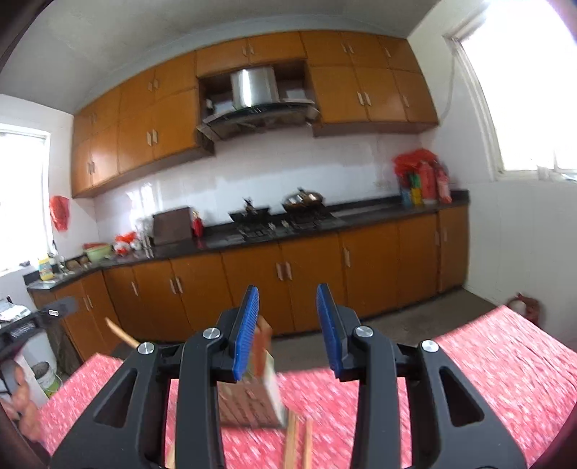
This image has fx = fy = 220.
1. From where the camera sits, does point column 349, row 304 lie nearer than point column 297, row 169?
yes
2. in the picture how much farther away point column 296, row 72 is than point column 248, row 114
Looks like 24 cm.
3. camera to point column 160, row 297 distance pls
Approximately 139 cm.
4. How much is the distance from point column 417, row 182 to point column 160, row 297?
approx 226 cm
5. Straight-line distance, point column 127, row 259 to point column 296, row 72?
~211 cm
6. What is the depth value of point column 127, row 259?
About 141 cm.
